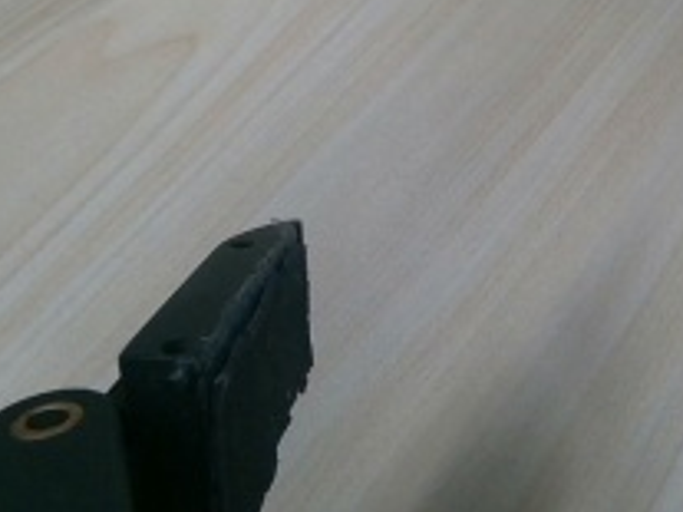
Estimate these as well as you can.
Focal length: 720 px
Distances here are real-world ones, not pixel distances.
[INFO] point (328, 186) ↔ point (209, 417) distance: 4.1 inches
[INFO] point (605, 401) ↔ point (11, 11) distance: 7.0 inches
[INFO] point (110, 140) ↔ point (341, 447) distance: 3.6 inches
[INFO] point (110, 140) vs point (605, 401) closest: Point (605, 401)
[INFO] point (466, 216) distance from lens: 6.5 inches
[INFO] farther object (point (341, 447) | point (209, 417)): Point (341, 447)
